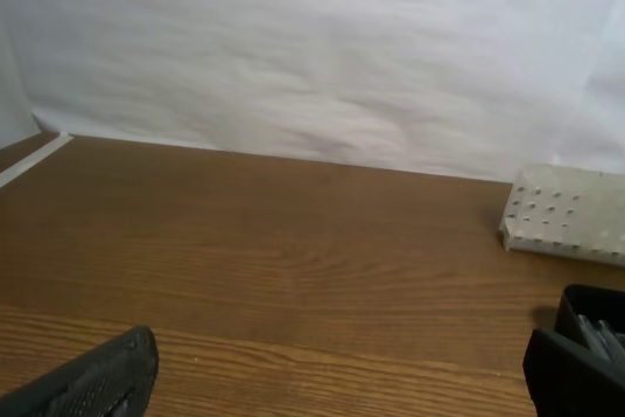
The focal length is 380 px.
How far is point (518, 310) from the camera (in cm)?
36.7
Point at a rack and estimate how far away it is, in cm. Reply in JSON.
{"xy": [596, 220], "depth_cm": 44.0}
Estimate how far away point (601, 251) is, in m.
0.46
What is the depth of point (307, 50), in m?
0.56
